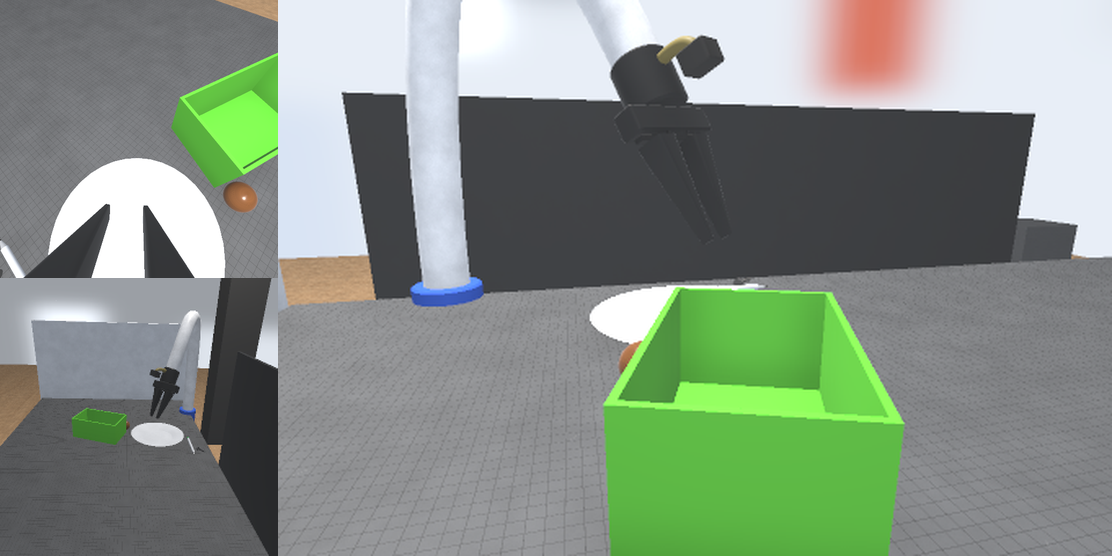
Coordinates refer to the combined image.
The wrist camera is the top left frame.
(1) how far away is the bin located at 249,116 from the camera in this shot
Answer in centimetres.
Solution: 31.8
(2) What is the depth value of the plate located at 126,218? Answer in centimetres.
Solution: 24.5
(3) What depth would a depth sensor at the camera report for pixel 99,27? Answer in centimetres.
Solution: 47.1
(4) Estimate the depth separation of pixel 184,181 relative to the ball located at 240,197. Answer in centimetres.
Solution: 3.4
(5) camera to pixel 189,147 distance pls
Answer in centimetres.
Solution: 28.0
